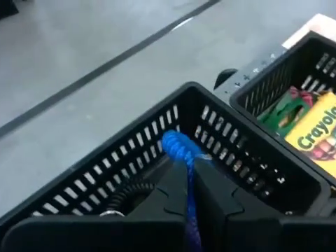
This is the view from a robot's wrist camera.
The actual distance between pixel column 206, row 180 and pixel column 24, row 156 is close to one hundred forty centimetres.
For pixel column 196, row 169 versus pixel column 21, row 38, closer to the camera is pixel column 196, row 169.
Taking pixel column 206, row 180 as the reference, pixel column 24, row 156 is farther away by one hundred fourteen centimetres.
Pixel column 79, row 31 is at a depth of one hundred eighty-six centimetres.
